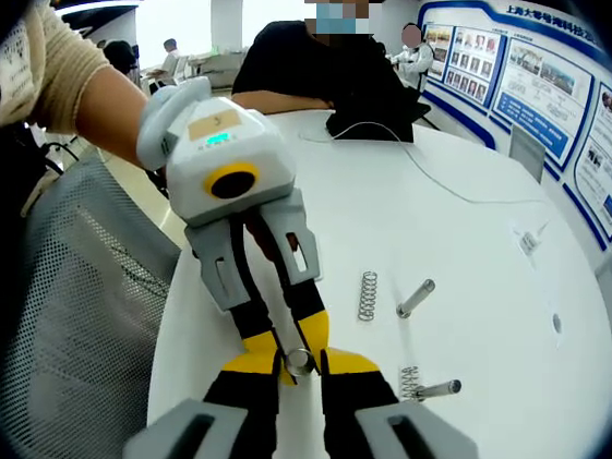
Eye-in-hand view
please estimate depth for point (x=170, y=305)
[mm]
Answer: I'd say 201 mm.
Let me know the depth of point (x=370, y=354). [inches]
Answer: It's roughly 7.3 in from the lens.
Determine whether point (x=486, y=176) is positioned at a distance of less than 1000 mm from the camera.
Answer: Yes.
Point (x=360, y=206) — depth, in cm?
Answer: 32.7 cm, roughly.
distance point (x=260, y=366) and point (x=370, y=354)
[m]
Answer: It's about 0.146 m.
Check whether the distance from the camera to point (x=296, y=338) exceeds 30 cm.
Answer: No.
